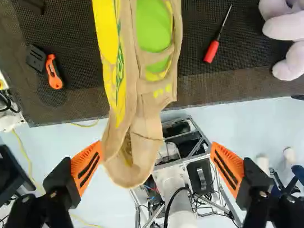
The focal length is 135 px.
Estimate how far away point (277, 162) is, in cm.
151.1
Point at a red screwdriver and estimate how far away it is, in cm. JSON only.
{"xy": [212, 50], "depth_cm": 41.0}
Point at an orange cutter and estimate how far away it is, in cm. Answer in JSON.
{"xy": [54, 72], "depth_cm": 41.0}
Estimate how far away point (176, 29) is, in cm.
34.1
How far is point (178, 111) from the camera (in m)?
1.205
